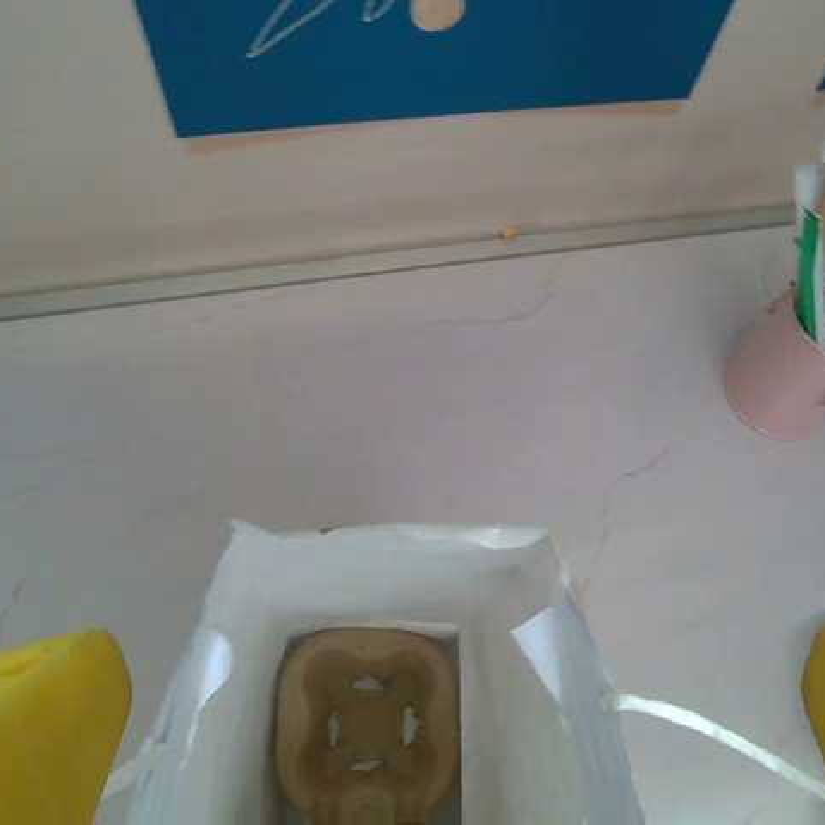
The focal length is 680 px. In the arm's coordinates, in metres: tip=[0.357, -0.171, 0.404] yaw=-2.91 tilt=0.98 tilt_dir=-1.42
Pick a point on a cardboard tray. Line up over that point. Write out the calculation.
Cardboard tray: pixel (368, 712)
Where the gripper would land: (390, 769)
Gap right in the image ≈ -0.015 m
Gap up in the image ≈ 0.033 m
Image right, in the arm's axes = (cos(yaw), sin(yaw)) = (cos(-2.91), sin(-2.91)) = (-0.973, -0.230)
Image up, in the arm's axes = (-sin(yaw), cos(yaw)) = (0.230, -0.973)
Move = gap right × image right + gap up × image up = -0.015 × (-0.973, -0.230) + 0.033 × (0.230, -0.973) = (0.022, -0.029) m
New position = tip + move = (0.357, -0.171) + (0.022, -0.029) = (0.379, -0.200) m
Distance to move = √(0.022² + (-0.029)²) = 0.036 m
Already lined up (within 0.02 m)? 0.036 ≥ 0.02, so no
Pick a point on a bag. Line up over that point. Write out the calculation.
Bag: pixel (385, 547)
Where the gripper would land: (390, 769)
Gap right in the image ≈ -0.011 m
Gap up in the image ≈ 0.064 m
Image right, in the arm's axes = (cos(yaw), sin(yaw)) = (cos(-2.91), sin(-2.91)) = (-0.973, -0.230)
Image up, in the arm's axes = (-sin(yaw), cos(yaw)) = (0.230, -0.973)
Move = gap right × image right + gap up × image up = -0.011 × (-0.973, -0.230) + 0.064 × (0.230, -0.973) = (0.025, -0.060) m
New position = tip + move = (0.357, -0.171) + (0.025, -0.060) = (0.382, -0.231) m
Distance to move = √(0.025² + (-0.060)²) = 0.065 m
Already lined up (within 0.02 m)? 0.065 ≥ 0.02, so no
